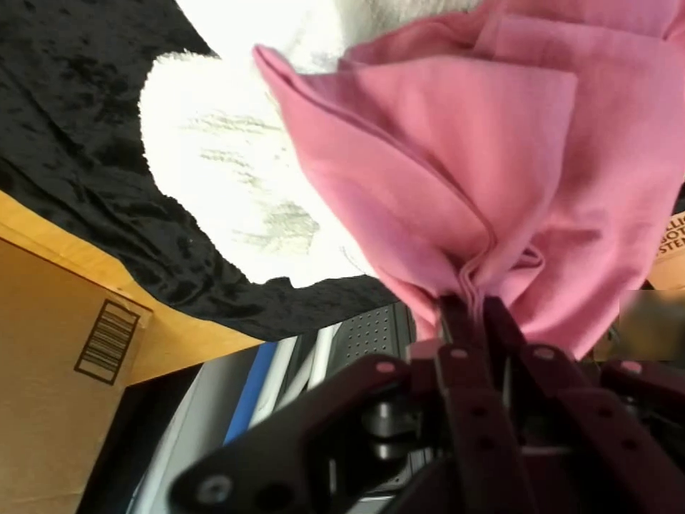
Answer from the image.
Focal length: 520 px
Q: I want to know how far the spot at pixel (x=616, y=373) is from the camera.
A: About 116 millimetres.
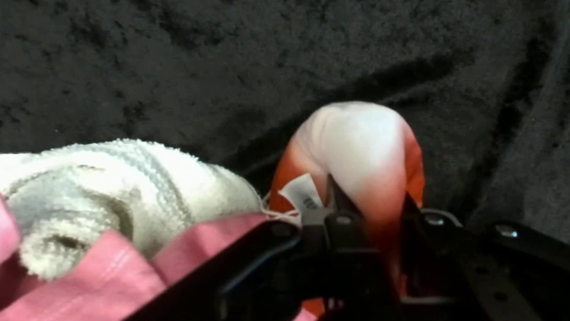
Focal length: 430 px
Q: I want to know how far the spot at pixel (x=114, y=59) is from the camera.
A: About 220 millimetres.
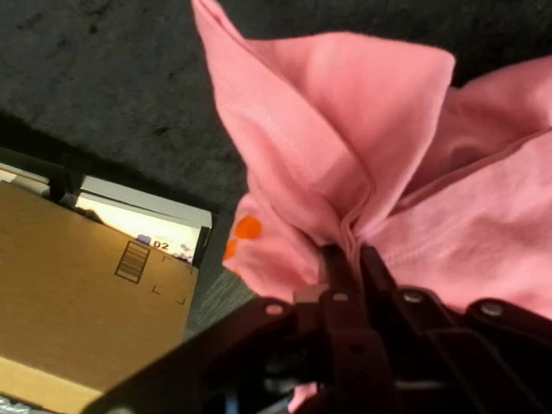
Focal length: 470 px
Q: I want to know how far the spot at pixel (x=281, y=5) is from the camera.
A: About 219 millimetres.
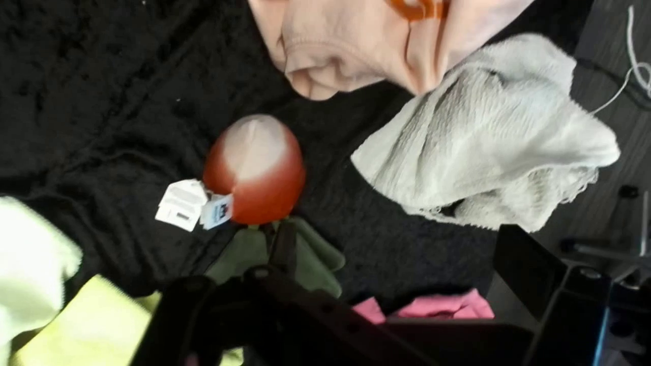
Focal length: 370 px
Q: I want to know how far the spot at pixel (x=219, y=23) is from the camera.
A: About 277 millimetres.
